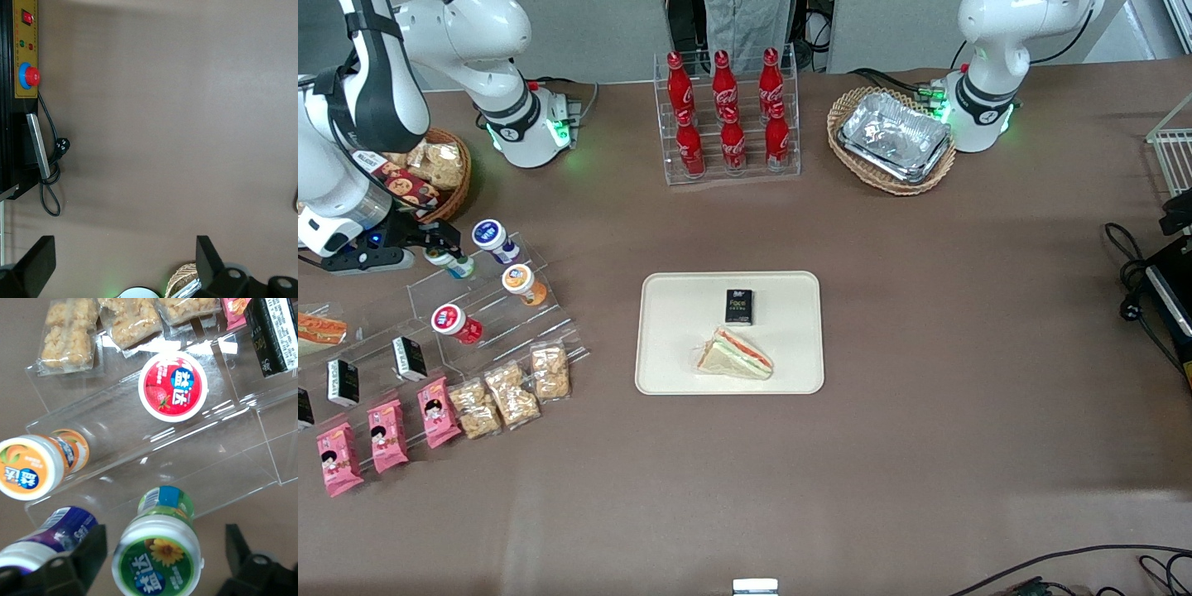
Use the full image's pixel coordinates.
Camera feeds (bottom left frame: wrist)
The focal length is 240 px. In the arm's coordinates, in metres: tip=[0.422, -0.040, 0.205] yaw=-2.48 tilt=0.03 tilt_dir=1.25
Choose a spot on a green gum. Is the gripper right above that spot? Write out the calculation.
Green gum: pixel (158, 562)
Spot straight below the gripper: (167, 529)
Offset right in the picture ≈ -0.005 m
Offset up in the picture ≈ -0.014 m
Picture right, in the arm's axes = (cos(yaw), sin(yaw)) = (cos(-2.48), sin(-2.48)) = (-0.789, -0.614)
Picture up, in the arm's axes = (-sin(yaw), cos(yaw)) = (0.614, -0.789)
Move = offset right × picture right + offset up × picture up = -0.005 × (-0.789, -0.614) + (-0.014) × (0.614, -0.789) = (-0.005, 0.014) m
Target = tip + move = (0.422, -0.040) + (-0.005, 0.014) = (0.417, -0.026) m
Distance to move = √((-0.005)² + 0.014²) = 0.015 m
Lined up (within 0.02 m)? 0.015 < 0.02, so yes
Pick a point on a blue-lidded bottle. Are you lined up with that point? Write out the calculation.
Blue-lidded bottle: pixel (36, 546)
Spot straight below the gripper: (167, 529)
Offset right in the picture ≈ -0.085 m
Offset up in the picture ≈ -0.010 m
Picture right, in the arm's axes = (cos(yaw), sin(yaw)) = (cos(-2.48), sin(-2.48)) = (-0.789, -0.614)
Picture up, in the arm's axes = (-sin(yaw), cos(yaw)) = (0.614, -0.789)
Move = offset right × picture right + offset up × picture up = -0.085 × (-0.789, -0.614) + (-0.010) × (0.614, -0.789) = (0.061, 0.060) m
Target = tip + move = (0.422, -0.040) + (0.061, 0.060) = (0.483, 0.020) m
Distance to move = √(0.061² + 0.060²) = 0.086 m
Lined up (within 0.02 m)? 0.086 ≥ 0.02, so no
